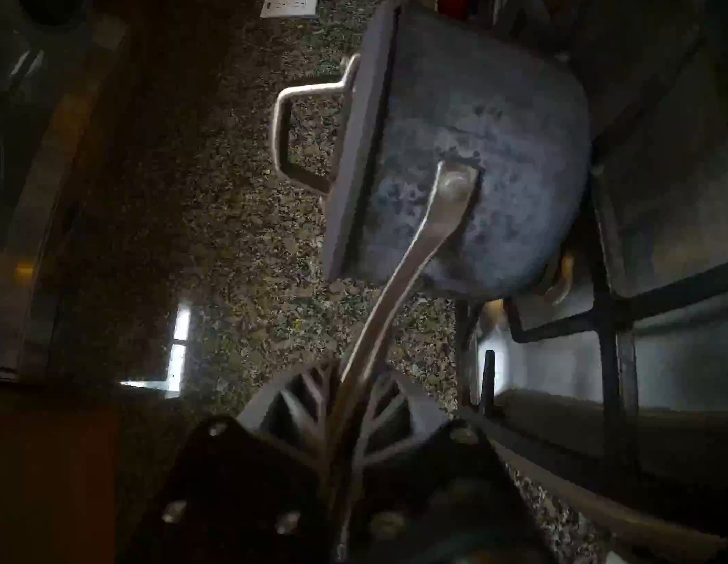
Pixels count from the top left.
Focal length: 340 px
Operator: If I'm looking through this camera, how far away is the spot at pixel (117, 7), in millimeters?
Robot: ~506 mm
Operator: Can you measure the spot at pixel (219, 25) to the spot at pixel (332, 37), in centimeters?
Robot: ~24.2 cm
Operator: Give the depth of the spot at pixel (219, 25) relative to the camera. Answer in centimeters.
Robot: ~57.9 cm
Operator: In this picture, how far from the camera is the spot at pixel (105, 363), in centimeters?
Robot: ~41.7 cm
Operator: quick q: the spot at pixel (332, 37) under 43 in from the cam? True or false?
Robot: true
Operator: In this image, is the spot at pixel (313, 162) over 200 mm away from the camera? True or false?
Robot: true
